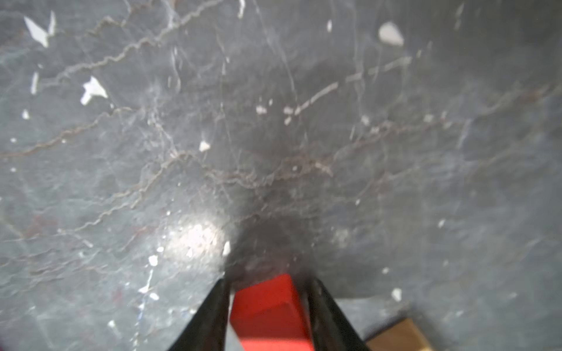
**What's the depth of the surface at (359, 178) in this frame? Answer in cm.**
It's 8.1 centimetres away.

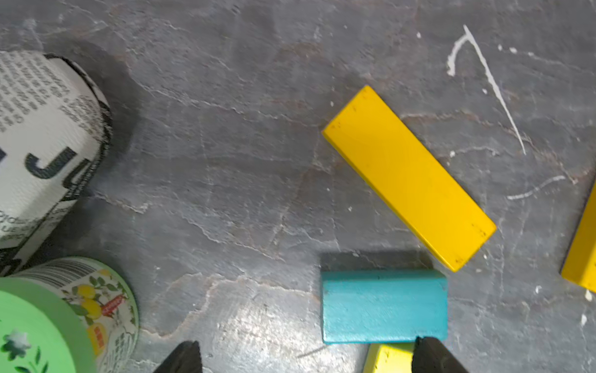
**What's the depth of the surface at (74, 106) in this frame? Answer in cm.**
It's 13.6 centimetres away.

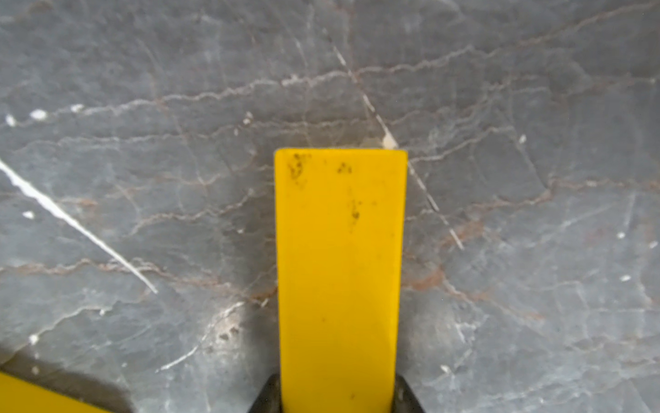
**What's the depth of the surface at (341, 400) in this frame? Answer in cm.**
It's 7.6 centimetres away.

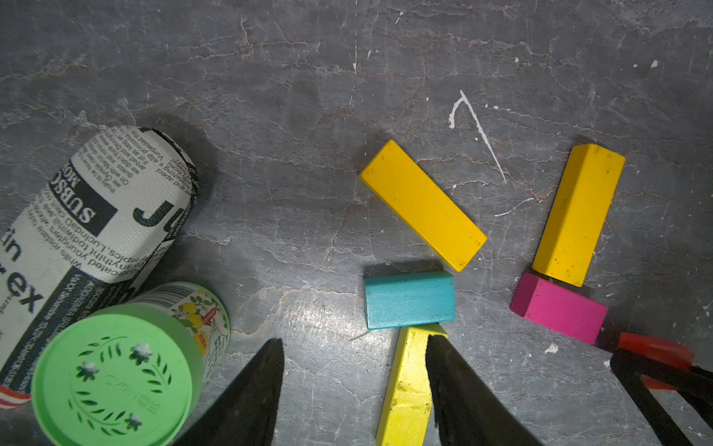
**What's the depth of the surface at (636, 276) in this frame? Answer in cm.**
It's 19.8 centimetres away.

